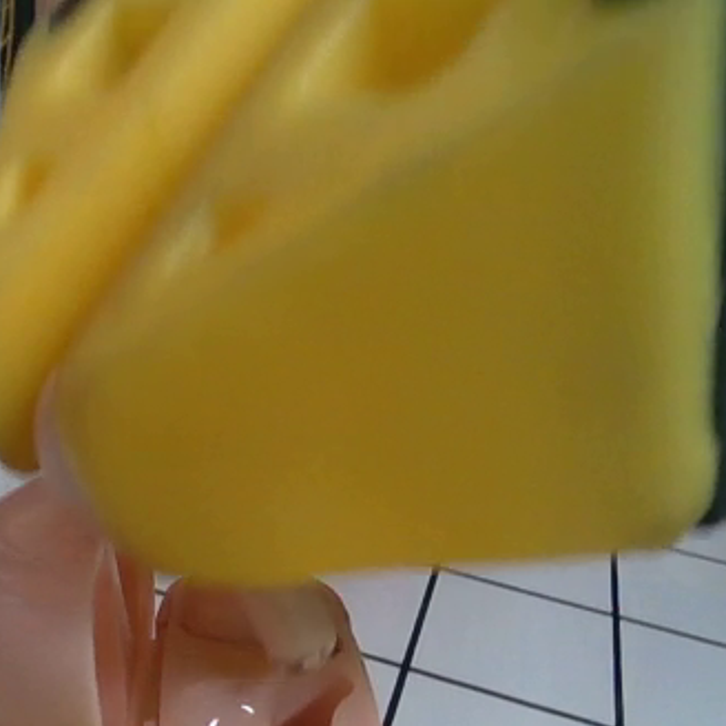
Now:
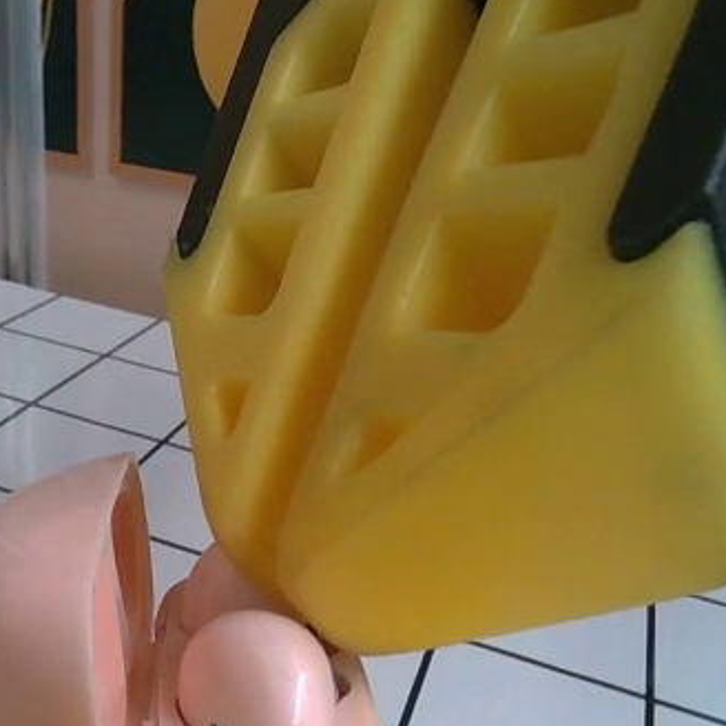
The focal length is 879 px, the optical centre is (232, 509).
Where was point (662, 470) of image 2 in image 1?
moved
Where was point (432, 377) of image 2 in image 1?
moved
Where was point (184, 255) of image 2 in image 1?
moved
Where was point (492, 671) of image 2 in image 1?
[462, 707]
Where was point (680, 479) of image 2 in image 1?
moved
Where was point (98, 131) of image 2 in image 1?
hidden
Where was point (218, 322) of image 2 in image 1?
moved
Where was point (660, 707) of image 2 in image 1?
out of view
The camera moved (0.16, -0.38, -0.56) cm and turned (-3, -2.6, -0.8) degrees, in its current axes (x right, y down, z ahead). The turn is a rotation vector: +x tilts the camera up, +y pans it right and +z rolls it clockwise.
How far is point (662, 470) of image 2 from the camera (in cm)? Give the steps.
Match in image 1: it moved, so can't triangulate
Depth by eye ≈ 6.1 cm
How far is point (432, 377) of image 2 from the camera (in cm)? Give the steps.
Match in image 1: it moved, so can't triangulate
Depth by eye ≈ 6.4 cm
